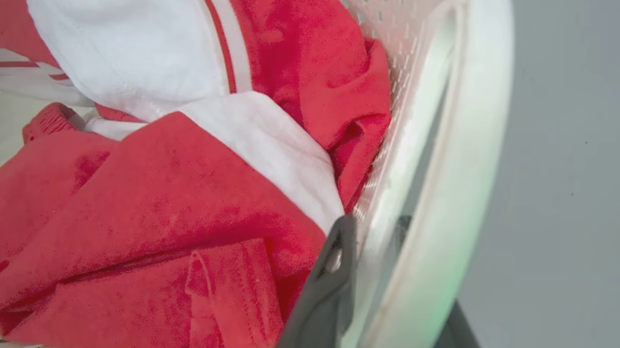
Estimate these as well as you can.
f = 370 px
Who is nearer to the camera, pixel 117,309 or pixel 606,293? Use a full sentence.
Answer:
When pixel 117,309 and pixel 606,293 are compared by distance to the camera, the closer is pixel 117,309.
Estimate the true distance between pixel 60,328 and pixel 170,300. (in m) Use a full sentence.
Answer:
The segment joining pixel 60,328 and pixel 170,300 has a length of 0.046 m.
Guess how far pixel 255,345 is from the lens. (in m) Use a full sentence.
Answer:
Along the camera's viewing axis, pixel 255,345 is 0.164 m out.
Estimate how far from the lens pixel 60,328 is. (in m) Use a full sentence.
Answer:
The camera is separated from pixel 60,328 by 0.165 m.
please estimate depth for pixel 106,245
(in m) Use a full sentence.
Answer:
Pixel 106,245 lies at roughly 0.168 m from the camera.
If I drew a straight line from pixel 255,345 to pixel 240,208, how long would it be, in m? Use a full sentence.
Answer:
The straight-line distance between pixel 255,345 and pixel 240,208 is 0.063 m.
